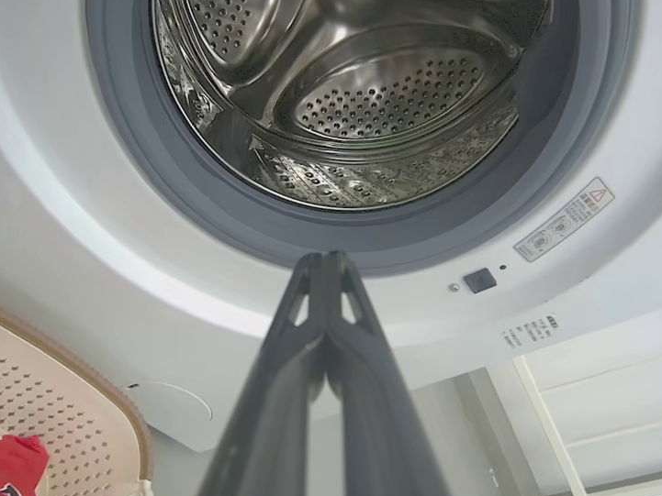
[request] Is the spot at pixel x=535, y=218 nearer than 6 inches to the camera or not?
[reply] No
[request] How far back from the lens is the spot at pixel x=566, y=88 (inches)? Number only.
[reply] 11.4
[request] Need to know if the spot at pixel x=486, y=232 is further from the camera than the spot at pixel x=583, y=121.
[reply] Yes
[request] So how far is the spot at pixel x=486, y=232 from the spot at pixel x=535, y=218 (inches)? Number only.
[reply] 1.5
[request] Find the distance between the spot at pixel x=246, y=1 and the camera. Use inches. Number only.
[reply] 24.4
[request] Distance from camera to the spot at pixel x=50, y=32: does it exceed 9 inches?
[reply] Yes
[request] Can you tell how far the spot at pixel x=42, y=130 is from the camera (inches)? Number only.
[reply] 13.2
